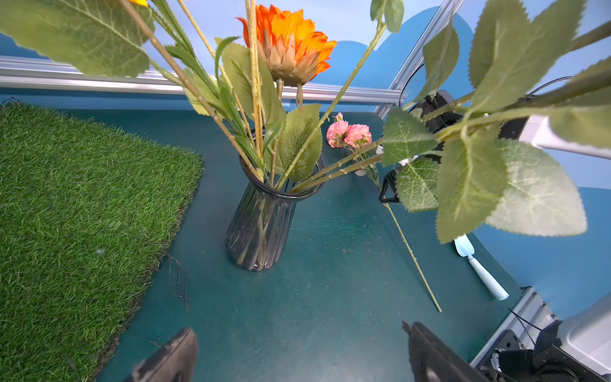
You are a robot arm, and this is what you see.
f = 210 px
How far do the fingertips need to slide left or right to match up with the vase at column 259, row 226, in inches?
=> 2.1 inches to the left.
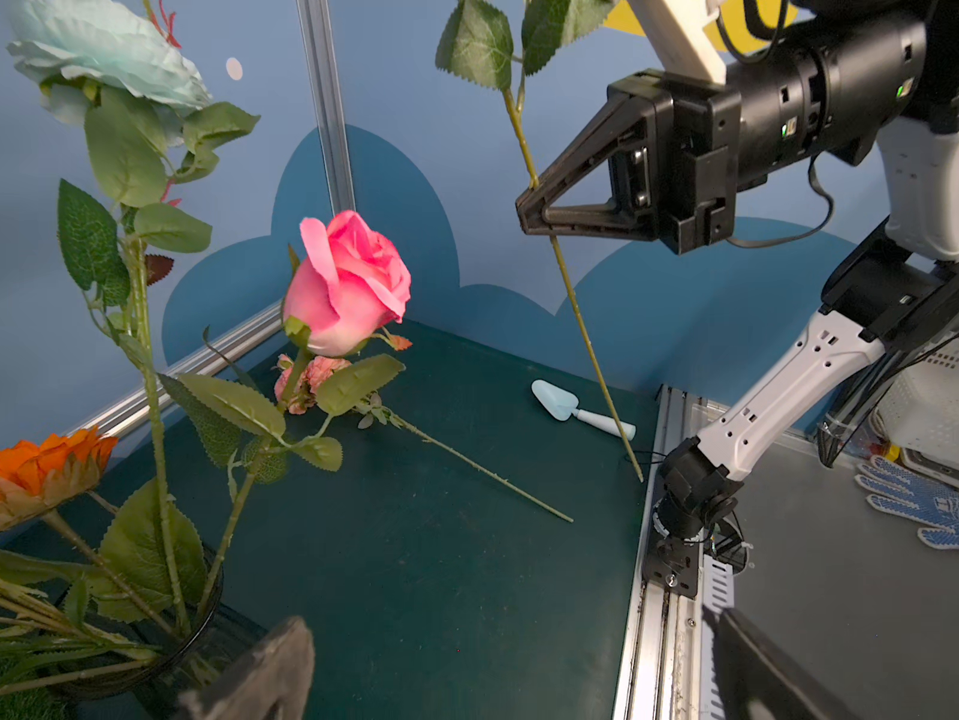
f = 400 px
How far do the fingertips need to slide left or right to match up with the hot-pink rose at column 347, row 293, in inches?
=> 2.5 inches to the left.
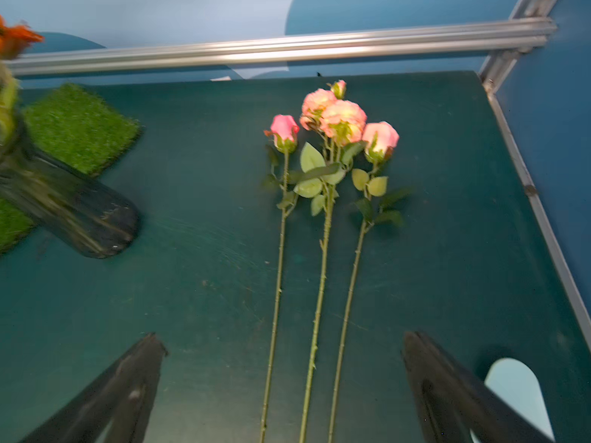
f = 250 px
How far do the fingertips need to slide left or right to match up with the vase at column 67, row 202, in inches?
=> 11.1 inches to the left.
